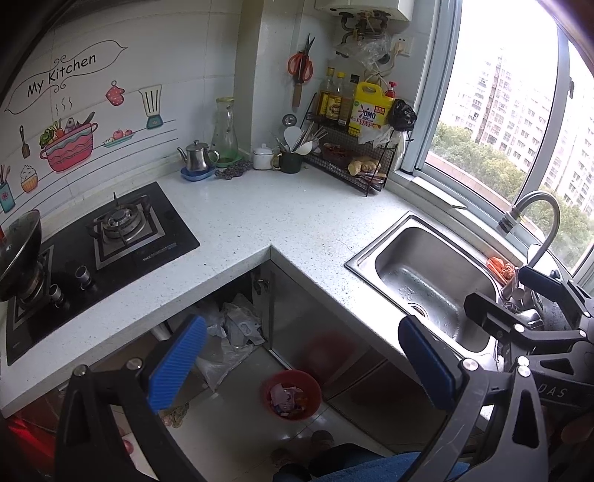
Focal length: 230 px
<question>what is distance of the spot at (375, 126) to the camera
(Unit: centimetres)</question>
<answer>Looks like 66.1 centimetres.</answer>
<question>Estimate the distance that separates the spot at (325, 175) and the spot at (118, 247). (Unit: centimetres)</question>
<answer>Estimated: 74.3 centimetres.</answer>
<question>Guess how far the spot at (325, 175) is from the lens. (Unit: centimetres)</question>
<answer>The camera is 84.0 centimetres from the spot at (325, 175).</answer>
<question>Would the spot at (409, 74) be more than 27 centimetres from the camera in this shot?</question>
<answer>yes</answer>
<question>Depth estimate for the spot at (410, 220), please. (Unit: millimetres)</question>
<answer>Roughly 692 millimetres.</answer>
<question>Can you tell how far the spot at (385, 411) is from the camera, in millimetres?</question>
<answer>Maybe 560 millimetres.</answer>
